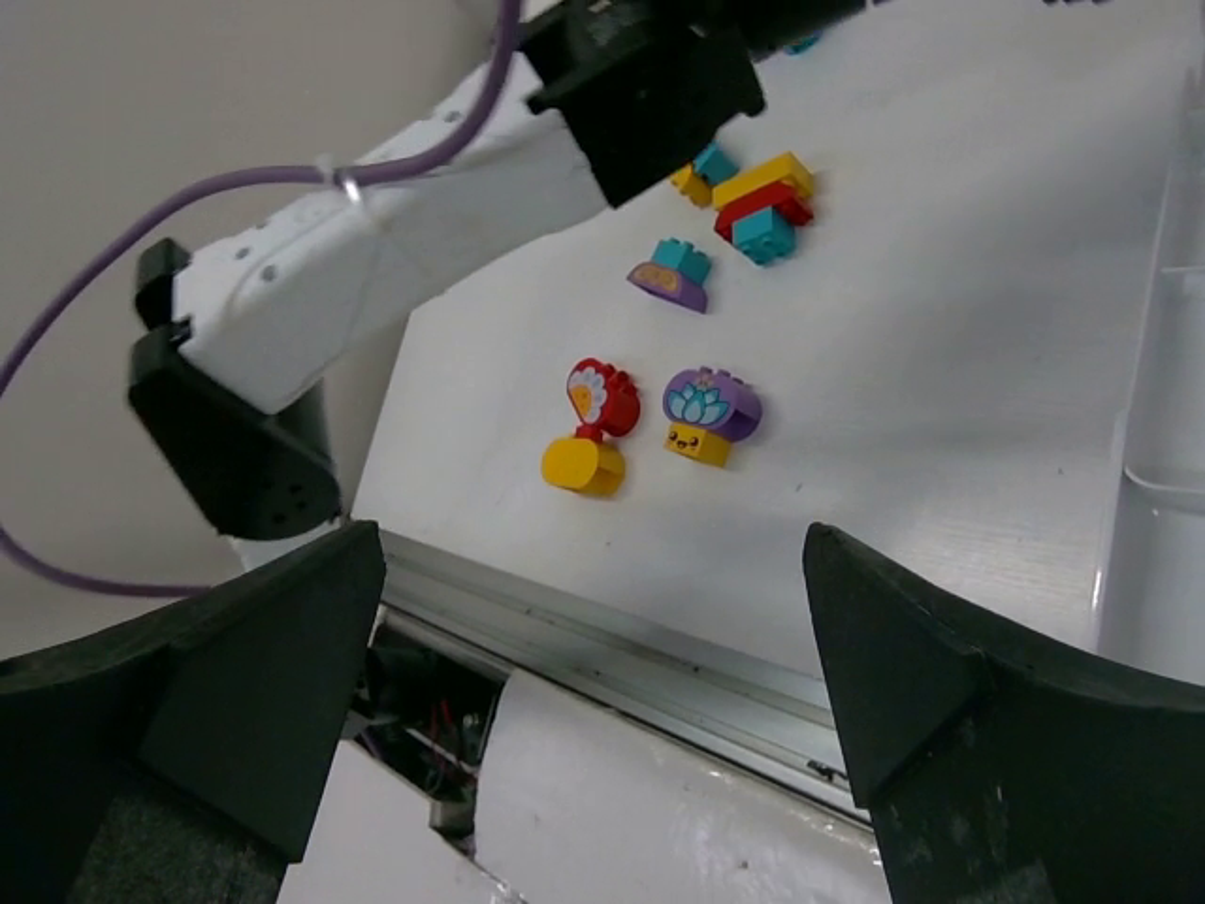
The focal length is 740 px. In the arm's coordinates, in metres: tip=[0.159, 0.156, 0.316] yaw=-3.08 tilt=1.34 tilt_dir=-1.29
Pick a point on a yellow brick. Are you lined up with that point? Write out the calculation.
Yellow brick: at (784, 168)
Going straight down, the gripper lands at: (1033, 656)
Gap right in the picture: about -0.085 m
Gap up in the picture: about 0.325 m
Picture right, in the arm's axes = (cos(yaw), sin(yaw)) = (cos(-3.08), sin(-3.08)) = (-0.998, -0.062)
Picture up, in the arm's axes = (-sin(yaw), cos(yaw)) = (0.062, -0.998)
Move = gap right * picture right + gap up * picture up = -0.085 * (-0.998, -0.062) + 0.325 * (0.062, -0.998) = (0.105, -0.319) m
Goal = tip + move = (0.159, 0.156) + (0.105, -0.319) = (0.264, -0.163) m
Length of the move = sqrt(0.105^2 + (-0.319)^2) = 0.336 m
Lined up (within 0.02 m)? 0.336 >= 0.02, so no
